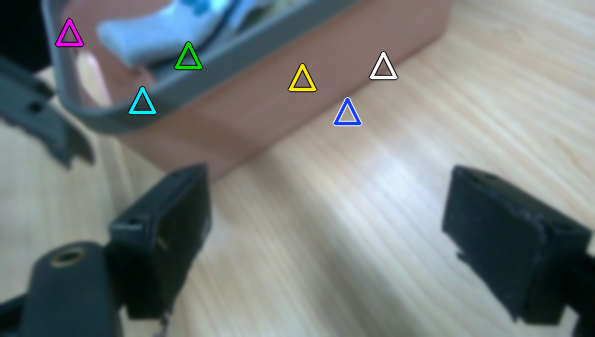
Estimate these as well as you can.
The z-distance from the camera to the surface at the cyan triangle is fourteen centimetres.
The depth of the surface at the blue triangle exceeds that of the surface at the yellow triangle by four centimetres.
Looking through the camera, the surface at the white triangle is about twenty-two centimetres away.
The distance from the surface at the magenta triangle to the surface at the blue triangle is twenty-one centimetres.
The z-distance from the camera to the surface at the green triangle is twenty centimetres.
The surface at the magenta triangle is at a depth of twenty-two centimetres.
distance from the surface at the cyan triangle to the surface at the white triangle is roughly sixteen centimetres
